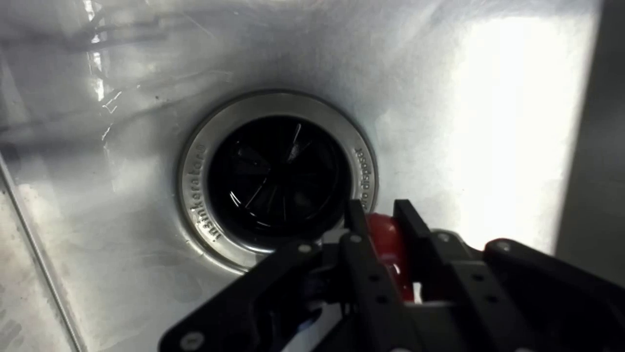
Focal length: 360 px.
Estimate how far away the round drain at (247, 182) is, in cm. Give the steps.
Actual size ≈ 11.1 cm
Edges: (183, 211), (359, 134)
Size in the image = √((359 − 183)² + (211 − 134)²) = 192 px
Distance from the camera = focal length × actual size / size in the image = 360 × 11.1 / 192 = 20.8 cm
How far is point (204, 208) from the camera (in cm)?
21.1
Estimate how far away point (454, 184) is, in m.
0.22
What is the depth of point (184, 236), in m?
0.21
